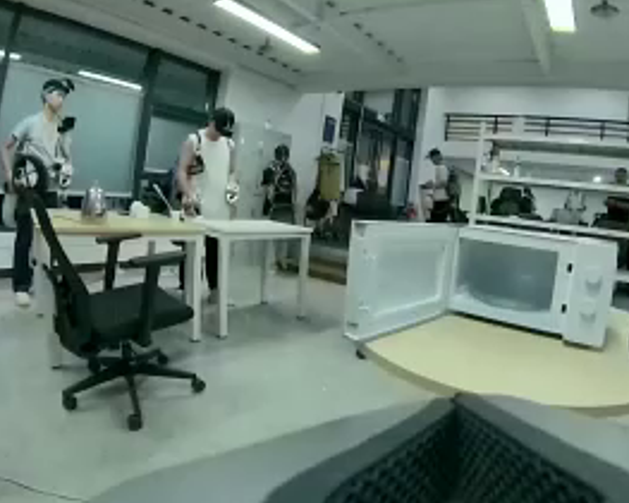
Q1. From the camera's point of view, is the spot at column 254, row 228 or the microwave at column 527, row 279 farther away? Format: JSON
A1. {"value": "spot at column 254, row 228"}

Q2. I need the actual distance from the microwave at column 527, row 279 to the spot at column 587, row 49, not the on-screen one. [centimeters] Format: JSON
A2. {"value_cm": 326}

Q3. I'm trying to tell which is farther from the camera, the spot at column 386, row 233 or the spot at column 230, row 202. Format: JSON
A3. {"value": "spot at column 230, row 202"}

